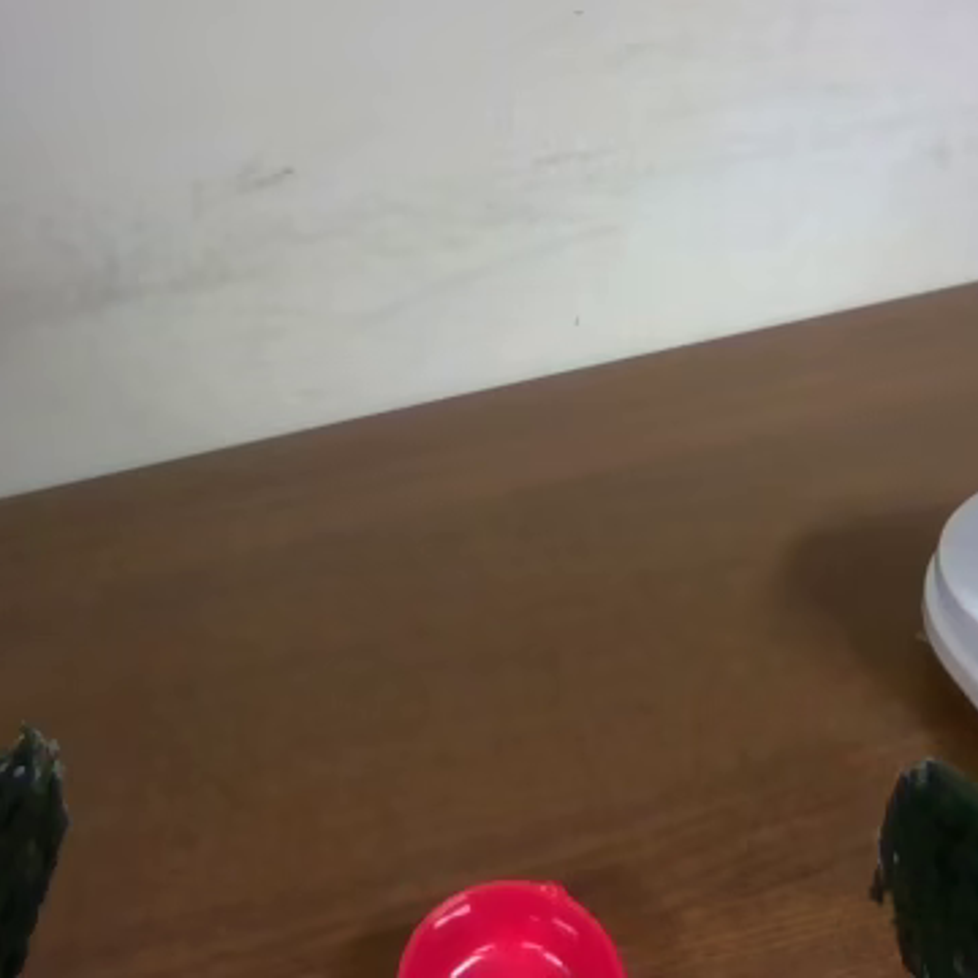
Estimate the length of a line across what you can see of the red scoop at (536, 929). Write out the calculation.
Physical span ≈ 4.9 cm
Endpoints: (419, 929), (601, 929)
Span in the image = 601 − 419 = 182 px
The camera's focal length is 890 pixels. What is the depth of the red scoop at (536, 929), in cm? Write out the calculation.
Distance = focal length × physical span ÷ span in the image = 890 × 4.9 ÷ 182 = 24.0 cm
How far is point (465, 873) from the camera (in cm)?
29.0
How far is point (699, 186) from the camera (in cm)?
58.9
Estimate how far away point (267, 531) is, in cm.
51.2
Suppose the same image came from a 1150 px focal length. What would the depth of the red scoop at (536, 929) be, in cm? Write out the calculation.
Distance = focal length × physical span ÷ span in the image = 1150 × 4.9 ÷ 182 = 31.0 cm
